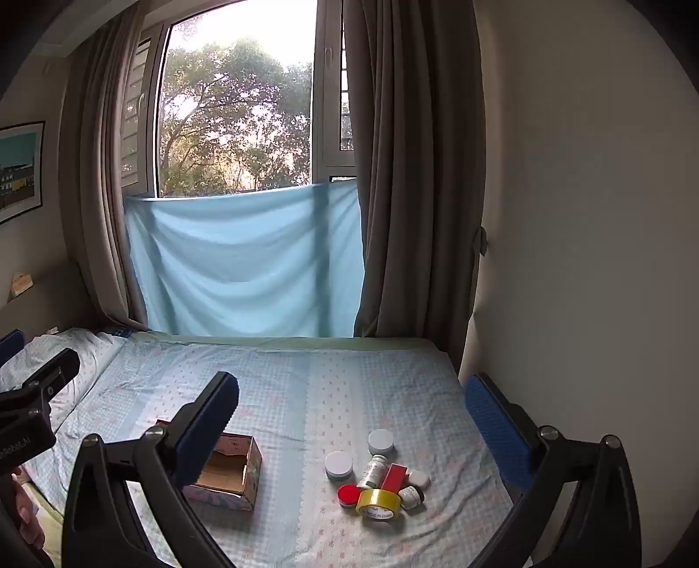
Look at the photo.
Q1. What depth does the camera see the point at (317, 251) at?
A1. 47.2 inches

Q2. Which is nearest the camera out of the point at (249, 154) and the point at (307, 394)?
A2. The point at (307, 394)

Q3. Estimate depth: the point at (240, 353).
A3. 39.9 inches

